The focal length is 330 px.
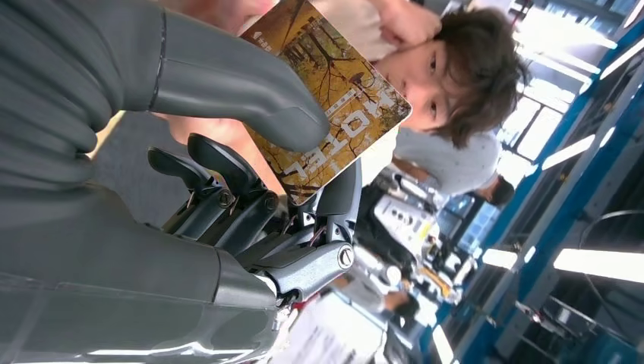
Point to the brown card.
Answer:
(335, 98)

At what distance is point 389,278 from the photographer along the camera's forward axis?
5.947 feet

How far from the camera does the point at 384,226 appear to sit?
1916 millimetres
